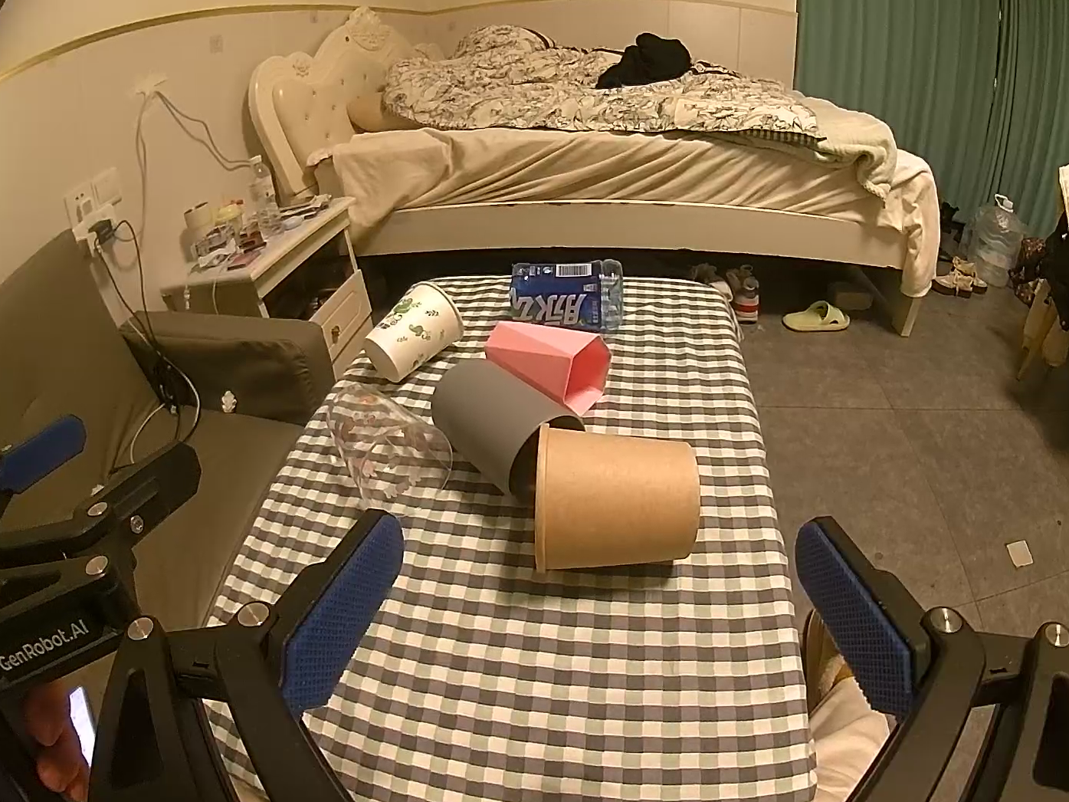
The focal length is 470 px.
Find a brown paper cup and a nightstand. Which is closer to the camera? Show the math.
Brown paper cup: at (616, 499), depth ≈ 24.4 cm
Nightstand: at (305, 274), depth ≈ 127.5 cm
Comparison: 24.4 < 127.5
Answer: brown paper cup
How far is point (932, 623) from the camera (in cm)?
6.2
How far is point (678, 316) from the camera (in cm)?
51.9
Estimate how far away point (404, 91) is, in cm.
131.1
